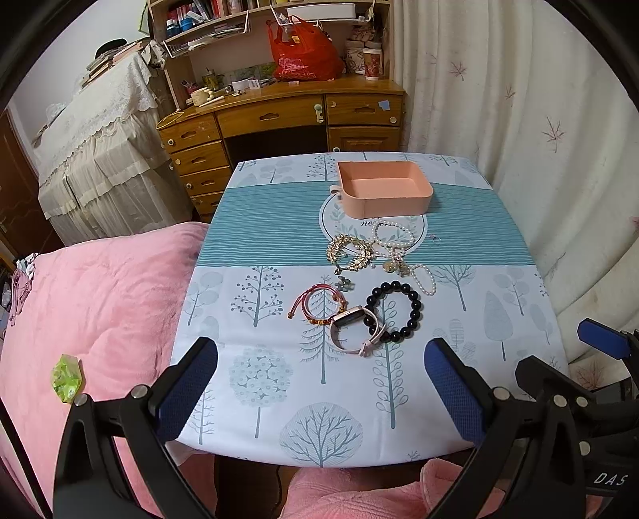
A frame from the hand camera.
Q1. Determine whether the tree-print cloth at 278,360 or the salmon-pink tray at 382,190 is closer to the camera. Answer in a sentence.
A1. Looking at the tree-print cloth at 278,360 and the salmon-pink tray at 382,190, the camera sits closer to the tree-print cloth.

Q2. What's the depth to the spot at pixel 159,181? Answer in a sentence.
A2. The estimated depth of the spot at pixel 159,181 from the camera is 1095 millimetres.

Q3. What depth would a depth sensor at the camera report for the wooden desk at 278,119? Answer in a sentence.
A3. The wooden desk at 278,119 has a depth from the camera of 932 millimetres.

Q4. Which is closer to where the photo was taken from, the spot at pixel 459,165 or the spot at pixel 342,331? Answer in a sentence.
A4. Of the spot at pixel 459,165 and the spot at pixel 342,331, the camera is closer to the spot at pixel 342,331.

